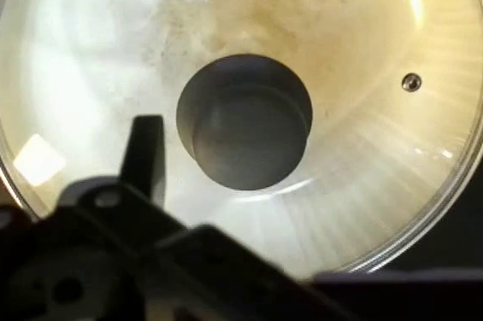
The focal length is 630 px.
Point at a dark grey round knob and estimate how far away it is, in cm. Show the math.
Location: (249, 135)
Edge pixels: (205, 65), (289, 174)
Apparent span = √((289 − 205)² + (174 − 65)²) = 138 px
Real span ≈ 6.4 cm
Distance from the camera = focal length × real span / apparent span = 630 × 6.4 / 138 = 29.2 cm
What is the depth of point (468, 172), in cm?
32.6
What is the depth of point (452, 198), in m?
0.33
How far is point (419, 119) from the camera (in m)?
0.36
